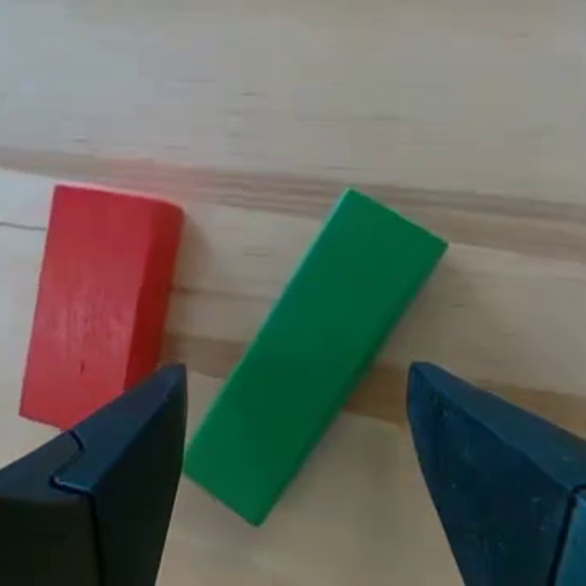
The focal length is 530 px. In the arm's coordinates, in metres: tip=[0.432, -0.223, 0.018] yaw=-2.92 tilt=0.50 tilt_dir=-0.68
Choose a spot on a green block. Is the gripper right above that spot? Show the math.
Green block: pixel (367, 266)
Spot straight below the gripper: (314, 377)
Error right in the image ≈ 0.012 m
Error up in the image ≈ 0.025 m
Image right, in the arm's axes = (cos(yaw), sin(yaw)) = (cos(-2.92), sin(-2.92)) = (-0.976, -0.220)
Image up, in the arm's axes = (-sin(yaw), cos(yaw)) = (0.220, -0.976)
Move = error right · image right + error up · image up = 0.012 · (-0.976, -0.220) + 0.025 · (0.220, -0.976) = (-0.006, -0.027) m
New position = tip + move = (0.432, -0.223) + (-0.006, -0.027) = (0.426, -0.250) m
Distance to move = √((-0.006)² + (-0.027)²) = 0.028 m
Lined up (within 0.02 m)? 0.028 ≥ 0.02, so no
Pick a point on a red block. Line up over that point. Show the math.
Red block: pixel (114, 230)
Spot straight below the gripper: (314, 377)
Error right in the image ≈ -0.049 m
Error up in the image ≈ 0.035 m
Image right, in the arm's axes = (cos(yaw), sin(yaw)) = (cos(-2.92), sin(-2.92)) = (-0.976, -0.220)
Image up, in the arm's axes = (-sin(yaw), cos(yaw)) = (0.220, -0.976)
Move = error right · image right + error up · image up = -0.049 · (-0.976, -0.220) + 0.035 · (0.220, -0.976) = (0.056, -0.023) m
New position = tip + move = (0.432, -0.223) + (0.056, -0.023) = (0.488, -0.246) m
Distance to move = √(0.056² + (-0.023)²) = 0.061 m
Already lined up (within 0.02 m)? 0.061 ≥ 0.02, so no
